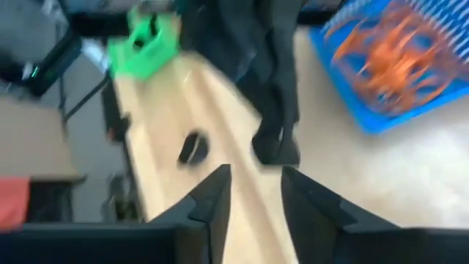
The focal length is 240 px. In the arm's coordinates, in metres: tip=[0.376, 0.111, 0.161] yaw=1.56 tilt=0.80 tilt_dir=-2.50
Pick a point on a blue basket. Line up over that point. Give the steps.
Blue basket: at (445, 11)
Spot straight below the gripper: (330, 185)
Offset right in the image ≈ 0.113 m
Offset up in the image ≈ 0.146 m
Image right, in the arm's axes = (cos(yaw), sin(yaw)) = (cos(1.56), sin(1.56)) = (0.011, 1.000)
Image up, in the arm's axes = (-sin(yaw), cos(yaw)) = (-1.000, 0.011)
Move = offset right * image right + offset up * image up = 0.113 * (0.011, 1.000) + 0.146 * (-1.000, 0.011) = (-0.145, 0.115) m
Goal = tip + move = (0.376, 0.111) + (-0.145, 0.115) = (0.231, 0.226) m
Distance to move = sqrt((-0.145)^2 + 0.115^2) = 0.185 m
Lined up already (within 0.02 m)? 0.185 >= 0.02, so no
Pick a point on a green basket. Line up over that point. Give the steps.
Green basket: at (141, 53)
Spot straight below the gripper: (330, 185)
Offset right in the image ≈ -0.250 m
Offset up in the image ≈ 0.206 m
Image right, in the arm's axes = (cos(yaw), sin(yaw)) = (cos(1.56), sin(1.56)) = (0.011, 1.000)
Image up, in the arm's axes = (-sin(yaw), cos(yaw)) = (-1.000, 0.011)
Move = offset right * image right + offset up * image up = -0.250 * (0.011, 1.000) + 0.206 * (-1.000, 0.011) = (-0.209, -0.248) m
Goal = tip + move = (0.376, 0.111) + (-0.209, -0.248) = (0.167, -0.137) m
Distance to move = sqrt((-0.209)^2 + (-0.248)^2) = 0.324 m
Lined up already (within 0.02 m)? 0.324 >= 0.02, so no
